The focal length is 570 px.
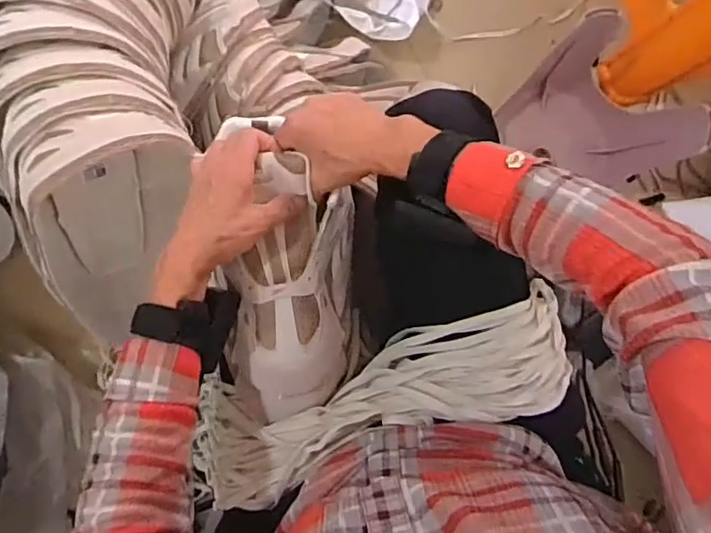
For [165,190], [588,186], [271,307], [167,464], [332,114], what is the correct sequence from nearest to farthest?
1. [588,186]
2. [167,464]
3. [332,114]
4. [271,307]
5. [165,190]

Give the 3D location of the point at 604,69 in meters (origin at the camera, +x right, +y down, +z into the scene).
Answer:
(0.424, -0.336, 0.963)

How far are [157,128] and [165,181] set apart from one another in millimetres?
108

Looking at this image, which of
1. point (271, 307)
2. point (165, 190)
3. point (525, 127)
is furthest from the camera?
point (525, 127)

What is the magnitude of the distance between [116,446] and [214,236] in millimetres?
163

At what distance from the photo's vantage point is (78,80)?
48.0cm

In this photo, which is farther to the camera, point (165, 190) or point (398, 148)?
point (165, 190)

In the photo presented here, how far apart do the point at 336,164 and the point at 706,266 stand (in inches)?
10.17

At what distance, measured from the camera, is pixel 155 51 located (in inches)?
21.53

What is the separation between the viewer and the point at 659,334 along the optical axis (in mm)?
291

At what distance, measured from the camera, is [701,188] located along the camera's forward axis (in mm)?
988

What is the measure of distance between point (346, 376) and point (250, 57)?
36.2cm

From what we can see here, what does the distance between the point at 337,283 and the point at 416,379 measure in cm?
11.3

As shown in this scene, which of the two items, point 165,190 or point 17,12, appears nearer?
point 17,12

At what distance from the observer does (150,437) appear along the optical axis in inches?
15.37

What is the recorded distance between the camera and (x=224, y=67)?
607 millimetres

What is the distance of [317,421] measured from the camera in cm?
49.2

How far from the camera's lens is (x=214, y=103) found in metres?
0.62

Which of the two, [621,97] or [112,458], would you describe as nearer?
[112,458]

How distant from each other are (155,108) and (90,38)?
0.08m

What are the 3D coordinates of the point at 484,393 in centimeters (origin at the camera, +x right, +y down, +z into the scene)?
(10.9, 10.8, 48.0)

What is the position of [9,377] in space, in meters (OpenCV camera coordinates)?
(-0.480, 0.154, 0.784)

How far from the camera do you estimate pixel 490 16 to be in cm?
94.5
